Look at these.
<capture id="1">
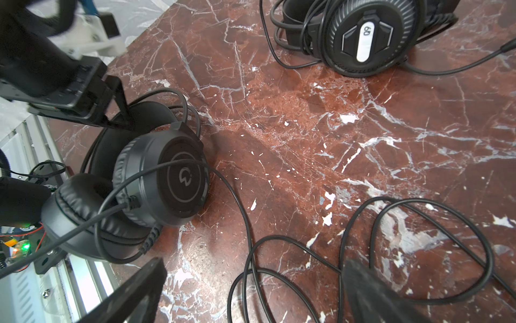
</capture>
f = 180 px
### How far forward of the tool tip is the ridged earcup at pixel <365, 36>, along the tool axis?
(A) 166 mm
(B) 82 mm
(A) 166 mm

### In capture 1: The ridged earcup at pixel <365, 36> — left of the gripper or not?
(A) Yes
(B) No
(B) No

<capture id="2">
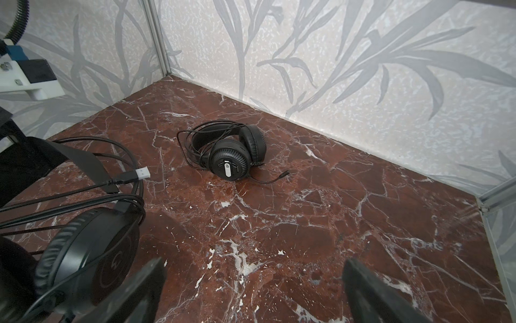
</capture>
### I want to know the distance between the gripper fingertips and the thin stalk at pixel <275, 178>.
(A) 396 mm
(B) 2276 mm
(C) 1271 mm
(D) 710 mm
(A) 396 mm

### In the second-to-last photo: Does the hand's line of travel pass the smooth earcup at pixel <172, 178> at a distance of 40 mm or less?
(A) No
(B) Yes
(A) No

